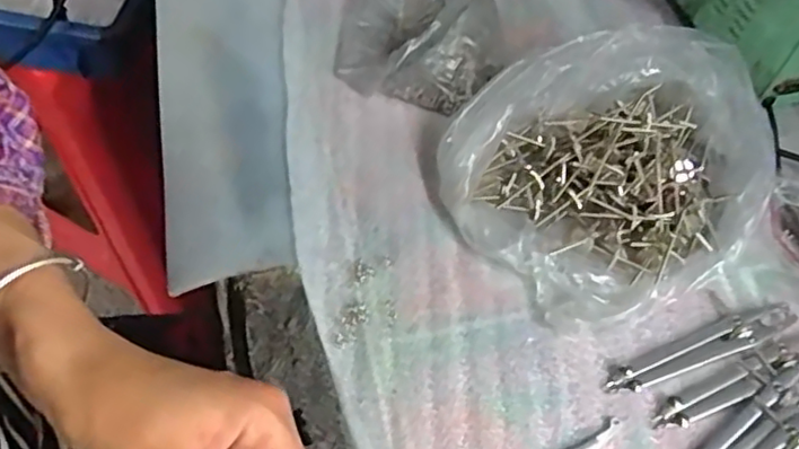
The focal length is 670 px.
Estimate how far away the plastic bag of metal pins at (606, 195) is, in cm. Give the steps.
Endpoints: (437, 175), (775, 175)
Real span ≈ 21.1 cm
Apparent span = 775 - 437 = 338 px
Distance = focal length · real span / apparent span = 670 · 21.1 / 338 = 41.8 cm
